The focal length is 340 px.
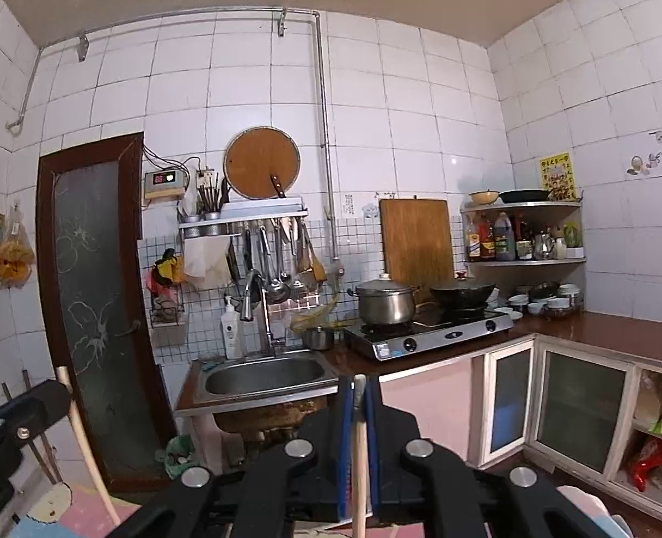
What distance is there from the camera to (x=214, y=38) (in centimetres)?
147.9

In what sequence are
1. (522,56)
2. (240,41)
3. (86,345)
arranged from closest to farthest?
(86,345) → (240,41) → (522,56)

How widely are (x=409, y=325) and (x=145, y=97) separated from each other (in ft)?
5.730

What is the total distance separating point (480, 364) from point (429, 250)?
74.3cm

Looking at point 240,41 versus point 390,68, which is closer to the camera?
point 240,41

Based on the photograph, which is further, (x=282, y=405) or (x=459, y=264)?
(x=459, y=264)

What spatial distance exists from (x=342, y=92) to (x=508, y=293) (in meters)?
1.595

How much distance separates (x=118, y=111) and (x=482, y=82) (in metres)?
2.348

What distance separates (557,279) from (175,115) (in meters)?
2.377

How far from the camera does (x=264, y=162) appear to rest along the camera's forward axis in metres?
1.564

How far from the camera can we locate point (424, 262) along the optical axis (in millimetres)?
1807

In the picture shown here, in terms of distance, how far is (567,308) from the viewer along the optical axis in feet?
4.814

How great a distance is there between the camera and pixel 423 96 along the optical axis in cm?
184.9

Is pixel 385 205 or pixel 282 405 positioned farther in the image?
pixel 385 205

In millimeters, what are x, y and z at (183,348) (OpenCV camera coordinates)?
(-718, 367, 1476)

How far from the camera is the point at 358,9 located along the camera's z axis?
165.1cm

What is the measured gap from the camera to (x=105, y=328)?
54.46 inches

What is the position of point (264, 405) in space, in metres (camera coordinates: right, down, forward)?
(-0.218, 0.431, 0.992)

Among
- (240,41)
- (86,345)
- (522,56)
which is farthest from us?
(522,56)

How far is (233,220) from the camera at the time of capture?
4.780ft

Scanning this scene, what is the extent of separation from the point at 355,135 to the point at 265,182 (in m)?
0.558

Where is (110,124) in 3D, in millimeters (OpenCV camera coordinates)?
(-1151, -768, 1350)

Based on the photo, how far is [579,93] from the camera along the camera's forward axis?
4.542 ft
